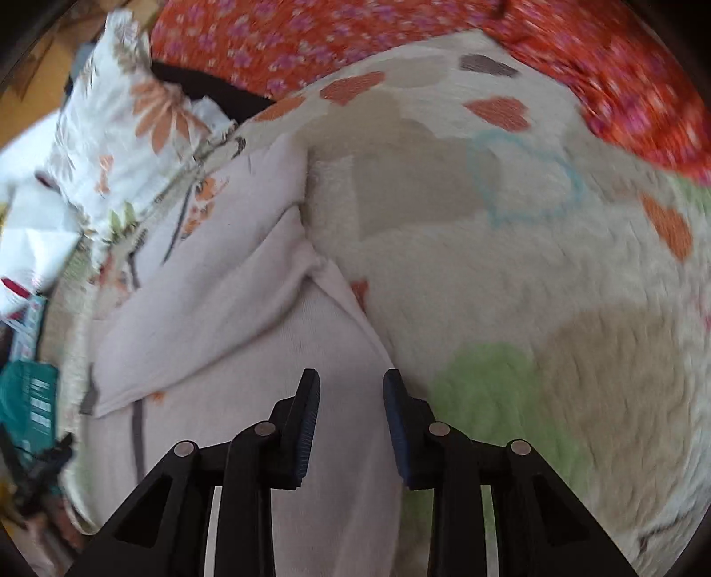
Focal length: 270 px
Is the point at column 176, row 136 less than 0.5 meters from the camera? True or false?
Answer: True.
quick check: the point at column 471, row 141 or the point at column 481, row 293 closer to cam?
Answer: That's the point at column 481, row 293.
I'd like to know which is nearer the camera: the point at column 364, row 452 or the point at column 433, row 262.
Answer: the point at column 364, row 452
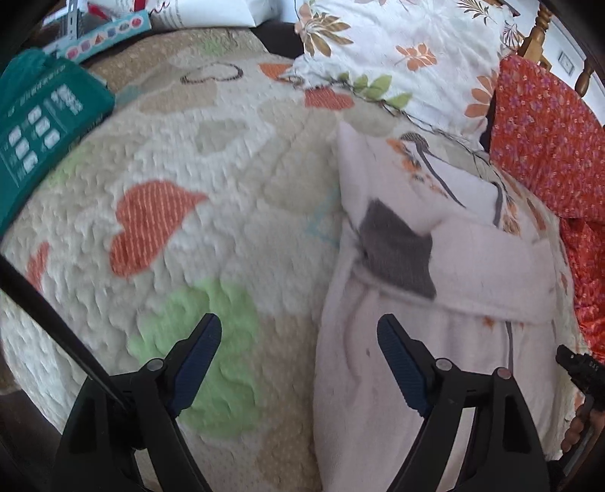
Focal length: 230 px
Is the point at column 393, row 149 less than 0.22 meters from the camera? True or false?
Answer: False.
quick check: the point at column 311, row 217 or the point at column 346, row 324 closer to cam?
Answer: That's the point at column 346, row 324.
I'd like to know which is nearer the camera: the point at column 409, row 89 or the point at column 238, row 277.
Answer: the point at column 238, row 277
